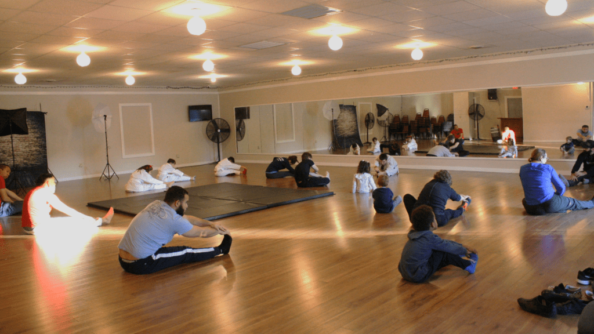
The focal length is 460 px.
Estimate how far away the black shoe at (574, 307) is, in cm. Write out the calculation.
Edges: (556, 303), (589, 302)
Actual size parallel to the image plane ≈ 21.6 cm
Size in the image = √((589 - 556)² + (303 - 302)²) = 33 px
Depth = focal length · actual size / size in the image = 460 · 21.6 / 33 = 301.1 cm
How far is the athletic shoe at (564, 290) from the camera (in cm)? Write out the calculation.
Edges: (541, 291), (581, 295)
Actual size parallel to the image plane ≈ 27.6 cm
Size in the image = √((581 - 541)² + (295 - 291)²) = 40 px
Depth = focal length · actual size / size in the image = 460 · 27.6 / 40 = 317.4 cm
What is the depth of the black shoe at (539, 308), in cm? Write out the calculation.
Edges: (517, 299), (556, 310)
Actual size parallel to the image plane ≈ 26.6 cm
Size in the image = √((556 - 517)² + (310 - 299)²) = 41 px
Depth = focal length · actual size / size in the image = 460 · 26.6 / 41 = 298.4 cm
